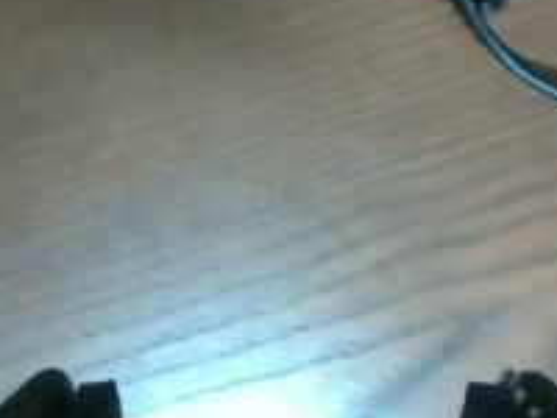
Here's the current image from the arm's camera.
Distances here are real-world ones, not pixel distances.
- Straight-line distance, point 346,185 to point 20,263? No need to be exact.
- ~94 mm
- For this image, determine the depth of point 238,260. No need to be exact.
- ~261 mm
- What's the depth to point 20,263? No need to be exact.
- ~251 mm
- Point 299,402 is how far from point 508,179? No need to be exact.
- ~91 mm
- I'd like the distance from the camera to point 355,93. No need to be exact.
- ~265 mm
